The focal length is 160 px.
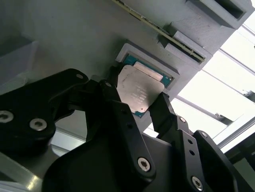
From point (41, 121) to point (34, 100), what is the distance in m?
0.014

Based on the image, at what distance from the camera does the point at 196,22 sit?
0.418 ft

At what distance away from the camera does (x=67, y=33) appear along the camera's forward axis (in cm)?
13.5

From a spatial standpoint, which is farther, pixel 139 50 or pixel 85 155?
pixel 139 50

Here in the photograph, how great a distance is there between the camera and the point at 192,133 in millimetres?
117

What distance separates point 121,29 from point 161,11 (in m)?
0.035

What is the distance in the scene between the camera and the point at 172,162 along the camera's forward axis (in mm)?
82

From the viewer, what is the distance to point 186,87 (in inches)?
6.61

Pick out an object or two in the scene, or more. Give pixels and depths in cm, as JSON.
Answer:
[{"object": "cpu", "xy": [139, 88], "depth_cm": 14.8}]

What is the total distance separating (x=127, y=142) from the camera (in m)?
0.069

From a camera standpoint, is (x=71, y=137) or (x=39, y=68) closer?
(x=39, y=68)

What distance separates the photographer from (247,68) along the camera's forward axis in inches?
6.15

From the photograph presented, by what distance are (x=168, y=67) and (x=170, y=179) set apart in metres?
0.095

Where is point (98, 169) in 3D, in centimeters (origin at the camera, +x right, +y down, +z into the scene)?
(-1.1, 2.9, 6.2)

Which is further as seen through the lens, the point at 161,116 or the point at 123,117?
the point at 161,116

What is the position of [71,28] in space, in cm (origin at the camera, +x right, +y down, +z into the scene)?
(-4.7, -5.6, 13.3)

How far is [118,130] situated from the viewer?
0.247ft

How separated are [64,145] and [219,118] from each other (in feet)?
0.686
